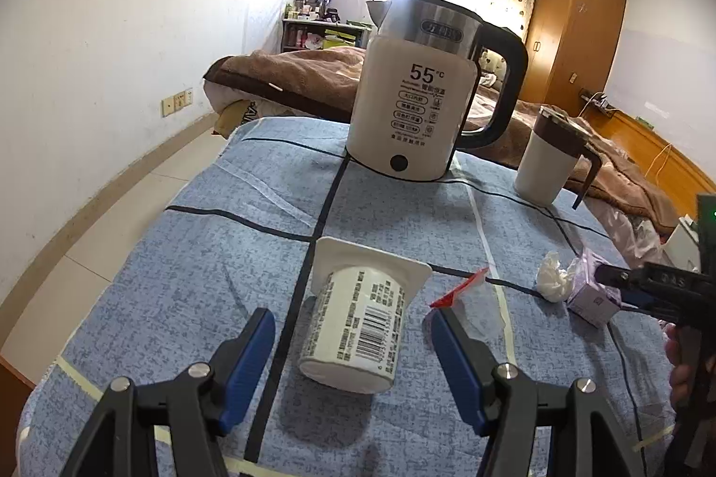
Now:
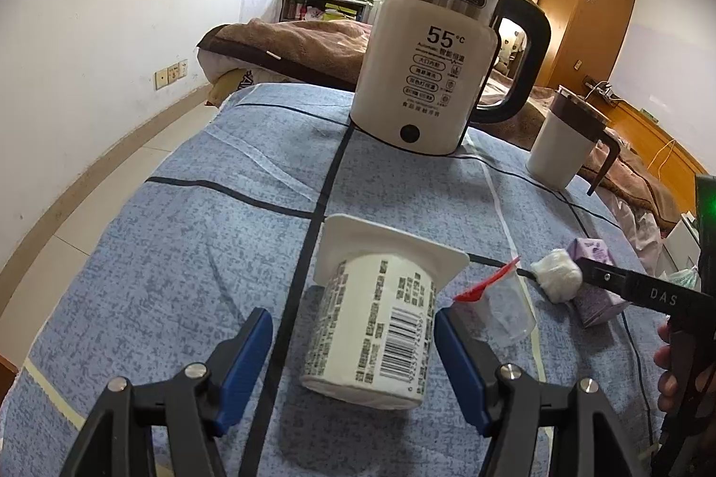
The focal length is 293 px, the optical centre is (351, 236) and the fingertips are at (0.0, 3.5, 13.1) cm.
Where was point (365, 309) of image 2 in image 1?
[345, 307]
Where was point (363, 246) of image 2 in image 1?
[346, 261]
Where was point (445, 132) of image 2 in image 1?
[431, 159]
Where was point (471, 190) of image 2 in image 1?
[455, 211]
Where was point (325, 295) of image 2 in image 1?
[318, 299]
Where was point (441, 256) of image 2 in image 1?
[409, 268]
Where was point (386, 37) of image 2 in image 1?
[375, 76]
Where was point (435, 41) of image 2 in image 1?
[417, 77]
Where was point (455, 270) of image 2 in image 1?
[422, 279]
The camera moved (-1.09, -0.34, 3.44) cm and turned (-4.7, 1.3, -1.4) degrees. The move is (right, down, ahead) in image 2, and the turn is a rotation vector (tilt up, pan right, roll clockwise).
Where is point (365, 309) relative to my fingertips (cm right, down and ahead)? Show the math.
Same point in image 1: (345, 307)
Lens distortion: small
Without the rotation = (345, 307) rotated by (4.7, -1.3, 1.4) degrees = (337, 282)
Disparity in x = 337 - 365 = -28 px
Pixels from centre = 337 - 351 = -14 px
Depth = (focal length × move right - pixels from centre × move ahead) / disparity = (293 × (-1.09) - (-14) × 3.44) / (-28) = (-319.37 - (-48.16)) / (-28) = -271.21 / (-28) = 9.7 cm
Right of the camera = (x - centre x) × depth / focal length = (365 - 351) × 9.7 / 293 = 0.5 cm
Down from the camera = (y - centre y) × depth / focal length = (309 - 236) × 9.7 / 293 = 2.4 cm
Offset = (right, down, depth) - fingertips = (0.5, 2.4, 9.7) - (0.0, 3.5, 13.1) = (0.5, -1.1, -3.4) cm
Between the fingers? no
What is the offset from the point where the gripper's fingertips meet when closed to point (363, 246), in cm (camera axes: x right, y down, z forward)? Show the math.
Same point in image 1: (346, 261)
Lens distortion: small
Without the rotation = (346, 261) rotated by (4.7, -1.3, 1.4) degrees = (339, 237)
Disparity in x = 339 - 363 = -24 px
Pixels from centre = 339 - 351 = -12 px
Depth = (focal length × move right - pixels from centre × move ahead) / disparity = (293 × (-1.09) - (-12) × 3.44) / (-24) = (-319.37 - (-41.28)) / (-24) = -278.09 / (-24) = 11.6 cm
Right of the camera = (x - centre x) × depth / focal length = (363 - 351) × 11.6 / 293 = 0.5 cm
Down from the camera = (y - centre y) × depth / focal length = (246 - 236) × 11.6 / 293 = 0.4 cm
Offset = (right, down, depth) - fingertips = (0.5, 0.4, 11.6) - (0.0, 3.5, 13.1) = (0.5, -3.1, -1.5) cm
Between the fingers? no
